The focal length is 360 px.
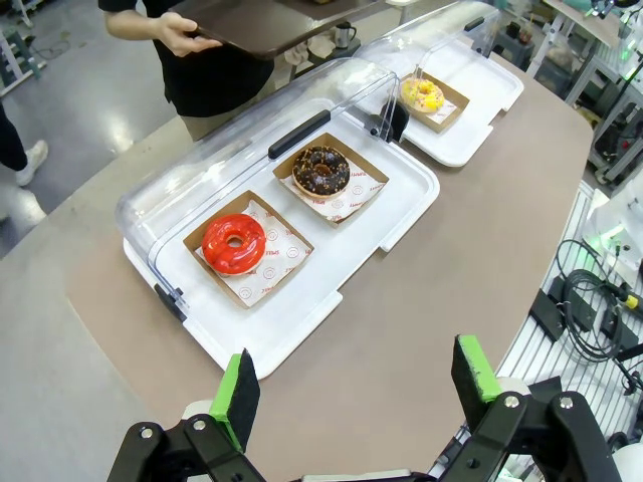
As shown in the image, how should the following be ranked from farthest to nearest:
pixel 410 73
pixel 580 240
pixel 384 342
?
pixel 580 240 > pixel 410 73 > pixel 384 342

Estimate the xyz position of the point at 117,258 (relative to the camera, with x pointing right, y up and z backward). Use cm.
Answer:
(-31.9, -1.9, -50.9)

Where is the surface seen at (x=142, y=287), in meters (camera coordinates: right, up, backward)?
(-0.265, -0.061, -0.493)

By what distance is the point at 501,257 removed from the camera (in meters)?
0.573

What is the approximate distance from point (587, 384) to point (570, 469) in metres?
0.818

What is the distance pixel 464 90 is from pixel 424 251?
454 millimetres

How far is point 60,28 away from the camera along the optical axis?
2248 mm

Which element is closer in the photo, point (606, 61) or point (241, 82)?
point (241, 82)

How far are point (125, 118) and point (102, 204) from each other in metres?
0.590

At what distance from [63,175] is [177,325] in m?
1.718

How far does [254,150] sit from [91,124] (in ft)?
6.546

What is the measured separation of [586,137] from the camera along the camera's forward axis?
76.9 cm

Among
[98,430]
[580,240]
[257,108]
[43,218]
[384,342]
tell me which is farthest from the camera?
[43,218]

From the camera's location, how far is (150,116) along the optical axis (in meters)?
1.818

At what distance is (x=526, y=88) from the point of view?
82.0cm

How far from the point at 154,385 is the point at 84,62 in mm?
2685

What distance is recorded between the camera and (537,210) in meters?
0.629

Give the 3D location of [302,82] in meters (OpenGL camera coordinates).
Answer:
(-0.025, 0.223, -0.463)

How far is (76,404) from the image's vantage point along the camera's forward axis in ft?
3.720

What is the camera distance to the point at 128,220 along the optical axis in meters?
0.351

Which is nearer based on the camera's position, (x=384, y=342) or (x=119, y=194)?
(x=384, y=342)

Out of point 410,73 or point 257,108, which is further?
point 410,73

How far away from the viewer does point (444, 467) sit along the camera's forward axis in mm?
517
